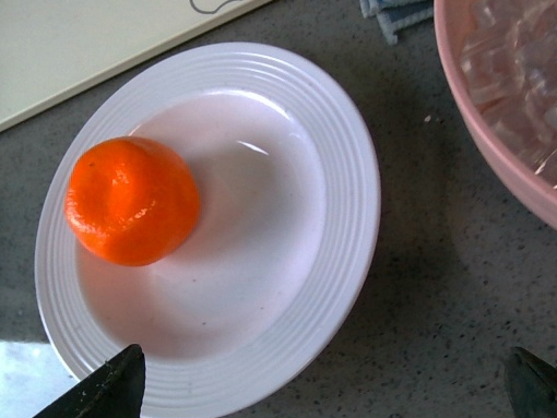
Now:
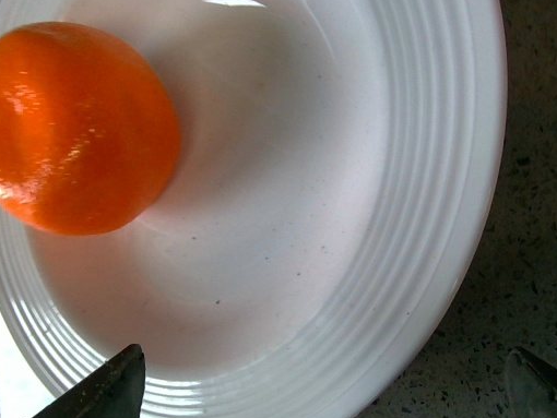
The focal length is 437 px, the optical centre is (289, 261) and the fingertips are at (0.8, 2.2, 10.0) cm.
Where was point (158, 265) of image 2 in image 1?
[166, 295]
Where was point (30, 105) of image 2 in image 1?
[121, 182]
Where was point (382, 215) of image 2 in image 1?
[314, 274]
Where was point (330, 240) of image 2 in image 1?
[284, 288]
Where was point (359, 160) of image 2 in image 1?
[307, 246]
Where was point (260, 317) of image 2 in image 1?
[233, 331]
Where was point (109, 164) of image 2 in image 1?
[158, 223]
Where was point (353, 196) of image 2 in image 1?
[301, 265]
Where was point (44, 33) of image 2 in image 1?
[138, 144]
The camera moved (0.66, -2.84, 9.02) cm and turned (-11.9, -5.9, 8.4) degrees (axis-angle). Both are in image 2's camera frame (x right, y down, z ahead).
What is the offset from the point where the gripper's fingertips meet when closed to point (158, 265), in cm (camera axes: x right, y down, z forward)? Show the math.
Match in image 1: (166, 295)
Lens distortion: small
Corrected for the turn = (166, 295) rotated by (11.9, 5.9, -8.4) degrees = (213, 218)
Parallax in x = 213 - 158 = 55 px
Pixels from centre = 213 - 289 = -76 px
Depth = (focal length * move right - pixels from centre * move ahead) / parallax = (437 * 0.66 - (-76) * 9.02) / 55 = (288.42 - (-685.52)) / 55 = 973.94 / 55 = 17.7 cm
Right of the camera = (x - centre x) * depth / focal length = (158 - 289) * 17.7 / 437 = -5.3 cm
Down from the camera = (y - centre y) * depth / focal length = (265 - 261) * 17.7 / 437 = 0.2 cm
Offset = (right, down, depth) - fingertips = (-5.3, 0.2, 17.7) - (0.8, 2.2, 10.0) = (-6.1, -2.0, 7.7) cm
Between the fingers? no
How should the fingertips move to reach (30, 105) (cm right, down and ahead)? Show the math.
Match in image 1: (121, 182)
Lens distortion: small
Corrected for the turn = (121, 182) rotated by (11.9, 5.9, -8.4) degrees = (147, 112)
Parallax in x = 147 - 30 = 117 px
Pixels from centre = 147 - 289 = -142 px
Depth = (focal length * move right - pixels from centre * move ahead) / parallax = (437 * 0.66 - (-142) * 9.02) / 117 = (288.42 - (-1280.84)) / 117 = 1569.26 / 117 = 13.4 cm
Right of the camera ~ -8.1 cm
Down from the camera ~ -4.9 cm
Offset = (right, down, depth) - fingertips = (-8.1, -4.9, 13.4) - (0.8, 2.2, 10.0) = (-8.9, -7.1, 3.4) cm
Between the fingers? no
